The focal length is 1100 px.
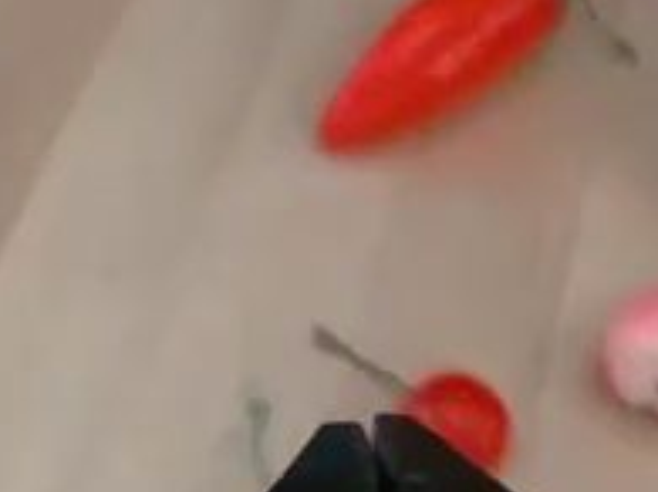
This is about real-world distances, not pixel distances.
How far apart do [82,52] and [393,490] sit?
250 millimetres

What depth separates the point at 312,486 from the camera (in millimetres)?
88

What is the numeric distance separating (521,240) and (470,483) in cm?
20.1

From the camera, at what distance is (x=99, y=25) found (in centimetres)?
31.9

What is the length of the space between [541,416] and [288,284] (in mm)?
69

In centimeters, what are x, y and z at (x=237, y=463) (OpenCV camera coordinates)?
(-2.1, 5.0, 24.9)

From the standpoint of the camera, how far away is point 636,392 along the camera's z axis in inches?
9.98

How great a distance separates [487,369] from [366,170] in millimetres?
65

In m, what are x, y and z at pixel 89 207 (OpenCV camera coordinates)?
(-0.063, -0.010, 0.285)

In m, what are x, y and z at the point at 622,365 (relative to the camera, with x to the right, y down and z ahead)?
(0.066, 0.027, 0.252)

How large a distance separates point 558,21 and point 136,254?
13.2cm

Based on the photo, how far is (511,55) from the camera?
300mm

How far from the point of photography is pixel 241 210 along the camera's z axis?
0.940 ft

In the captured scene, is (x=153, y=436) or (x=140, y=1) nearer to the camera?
(x=153, y=436)

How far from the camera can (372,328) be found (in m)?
0.270

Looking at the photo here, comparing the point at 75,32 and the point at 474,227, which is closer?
the point at 474,227

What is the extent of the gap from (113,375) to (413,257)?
0.081 m

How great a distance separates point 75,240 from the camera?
0.279 meters

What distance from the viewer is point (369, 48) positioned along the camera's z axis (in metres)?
0.297

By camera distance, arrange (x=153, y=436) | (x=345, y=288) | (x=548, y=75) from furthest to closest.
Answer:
(x=548, y=75), (x=345, y=288), (x=153, y=436)

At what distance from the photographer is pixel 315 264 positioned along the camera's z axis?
11.00 inches

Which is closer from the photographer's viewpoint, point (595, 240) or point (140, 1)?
point (595, 240)

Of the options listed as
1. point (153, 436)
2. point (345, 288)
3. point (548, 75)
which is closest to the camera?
point (153, 436)
